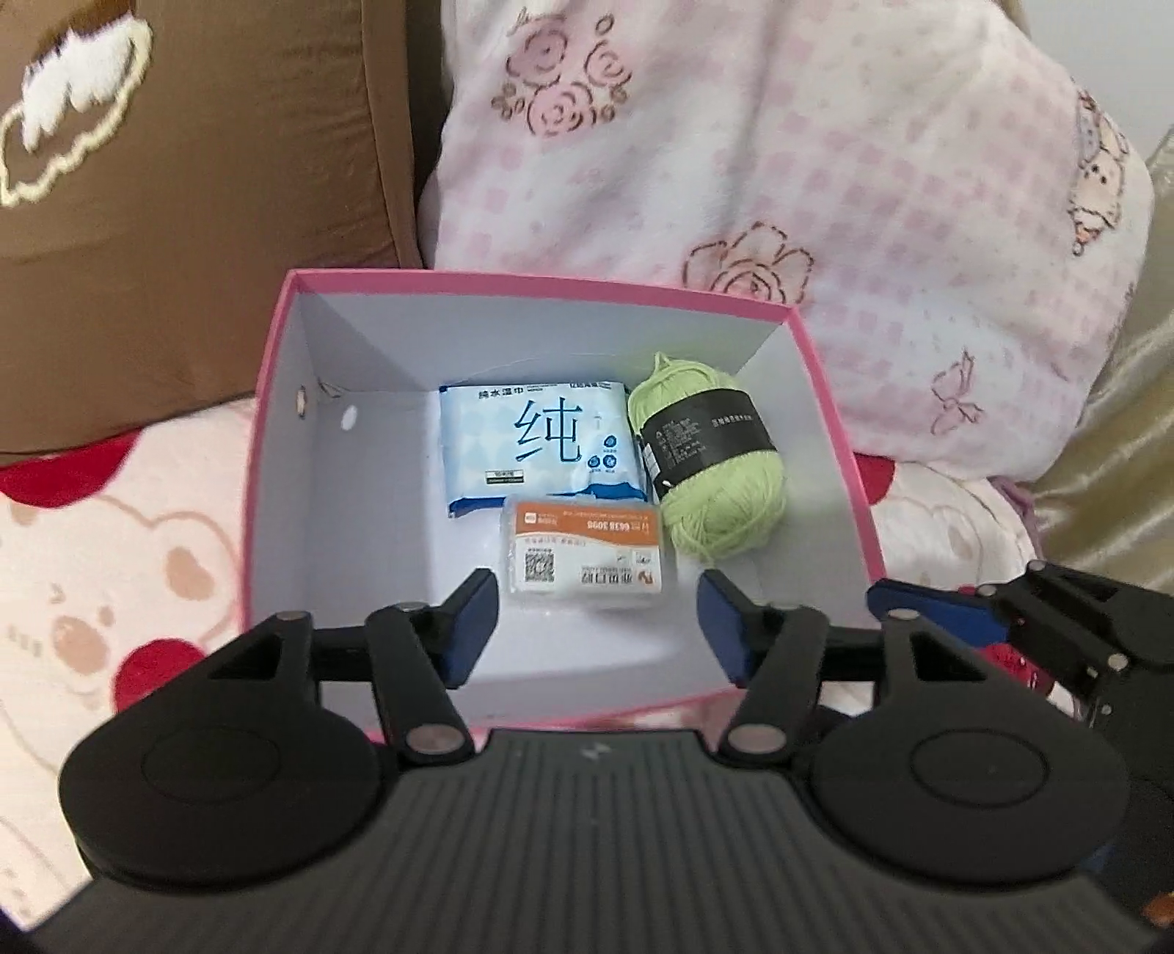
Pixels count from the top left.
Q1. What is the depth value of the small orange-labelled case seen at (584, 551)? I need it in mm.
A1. About 285 mm.

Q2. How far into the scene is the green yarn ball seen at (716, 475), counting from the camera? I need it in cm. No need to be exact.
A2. About 29 cm.

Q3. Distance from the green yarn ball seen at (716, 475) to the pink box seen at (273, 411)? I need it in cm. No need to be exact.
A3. About 22 cm.

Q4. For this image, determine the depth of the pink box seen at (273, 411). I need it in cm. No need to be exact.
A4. About 21 cm.

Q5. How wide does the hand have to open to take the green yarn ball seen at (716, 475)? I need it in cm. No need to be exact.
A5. About 7 cm.

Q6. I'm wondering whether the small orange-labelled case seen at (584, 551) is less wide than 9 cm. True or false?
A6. True.

